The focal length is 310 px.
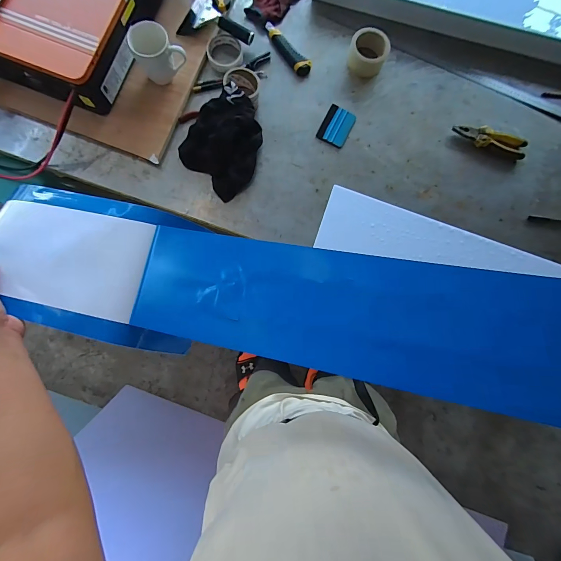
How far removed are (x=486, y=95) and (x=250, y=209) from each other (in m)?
0.712

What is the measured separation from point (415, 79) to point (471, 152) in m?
0.239

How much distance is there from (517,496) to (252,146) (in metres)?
1.891

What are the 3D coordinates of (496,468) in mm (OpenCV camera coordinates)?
(996, 867, 1449)

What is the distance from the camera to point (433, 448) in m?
1.444

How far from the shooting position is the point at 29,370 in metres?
0.393

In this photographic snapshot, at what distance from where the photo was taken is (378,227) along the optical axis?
2.507ft

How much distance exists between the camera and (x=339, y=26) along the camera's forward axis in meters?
0.827

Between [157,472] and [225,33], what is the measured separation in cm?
107.6

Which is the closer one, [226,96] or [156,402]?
[226,96]

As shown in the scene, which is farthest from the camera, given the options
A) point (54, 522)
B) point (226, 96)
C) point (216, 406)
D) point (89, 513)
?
point (216, 406)

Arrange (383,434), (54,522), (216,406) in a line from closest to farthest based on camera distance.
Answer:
1. (54,522)
2. (383,434)
3. (216,406)

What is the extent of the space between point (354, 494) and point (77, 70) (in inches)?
33.39

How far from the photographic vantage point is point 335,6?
827 mm

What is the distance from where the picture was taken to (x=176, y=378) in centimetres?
139.9

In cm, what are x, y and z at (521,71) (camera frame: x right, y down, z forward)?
(63.5, -55.0, 82.8)

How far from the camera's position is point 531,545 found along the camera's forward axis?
4.680 ft

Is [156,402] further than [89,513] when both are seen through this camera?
Yes

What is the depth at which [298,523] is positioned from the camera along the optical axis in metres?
0.257

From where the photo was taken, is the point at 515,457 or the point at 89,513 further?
the point at 515,457

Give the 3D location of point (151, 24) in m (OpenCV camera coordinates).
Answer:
(-0.266, -0.526, 0.648)

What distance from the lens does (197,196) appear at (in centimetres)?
75.1

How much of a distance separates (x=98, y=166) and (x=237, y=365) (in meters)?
0.940
